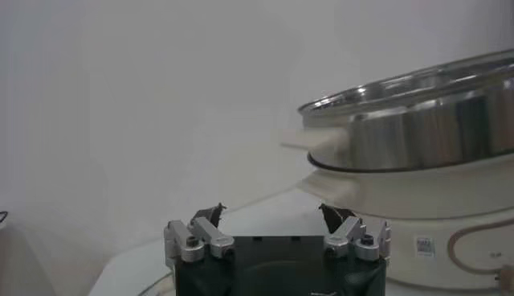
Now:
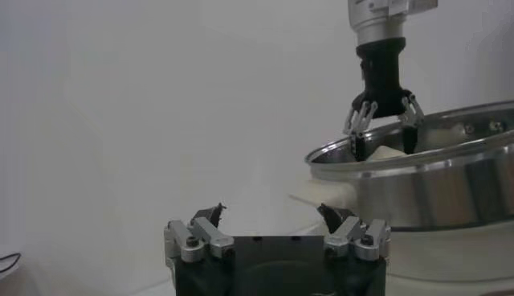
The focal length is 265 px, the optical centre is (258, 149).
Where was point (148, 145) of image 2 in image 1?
[136, 105]
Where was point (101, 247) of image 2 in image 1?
[91, 207]
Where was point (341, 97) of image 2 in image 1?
[333, 60]
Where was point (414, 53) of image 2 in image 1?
[408, 16]
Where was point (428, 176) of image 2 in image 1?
[419, 115]
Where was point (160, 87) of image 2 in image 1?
[146, 43]
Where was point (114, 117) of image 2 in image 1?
[98, 74]
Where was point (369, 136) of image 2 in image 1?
[362, 91]
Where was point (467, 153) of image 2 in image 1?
[458, 91]
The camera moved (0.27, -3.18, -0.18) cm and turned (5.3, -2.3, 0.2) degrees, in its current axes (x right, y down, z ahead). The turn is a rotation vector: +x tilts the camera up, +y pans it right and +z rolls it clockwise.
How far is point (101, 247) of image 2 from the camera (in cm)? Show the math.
Same point in image 1: (91, 207)
Lens distortion: small
With the camera's turn undone = (91, 207) rotated by (-5.3, 2.3, -0.2) degrees = (102, 232)
Disparity in y = 232 - 247 = -15 px
Pixels from centre = 232 - 149 = 83 px
Depth = (focal length × move down - pixels from centre × move ahead) / disparity = (265 × (-3.18) - 83 × (-0.18)) / (-15) = (-842.7 - (-14.94)) / (-15) = -827.76 / (-15) = 55.2 cm
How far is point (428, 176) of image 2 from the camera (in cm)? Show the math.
Same point in image 1: (419, 115)
Lens distortion: small
With the camera's turn undone = (419, 115) rotated by (-5.3, 2.3, -0.2) degrees = (433, 139)
Disparity in y = 139 - 176 = -37 px
Pixels from centre = 139 - 149 = -10 px
Depth = (focal length × move down - pixels from centre × move ahead) / disparity = (265 × (-3.18) - (-10) × (-0.18)) / (-37) = (-842.7 - 1.8) / (-37) = -844.5 / (-37) = 22.8 cm
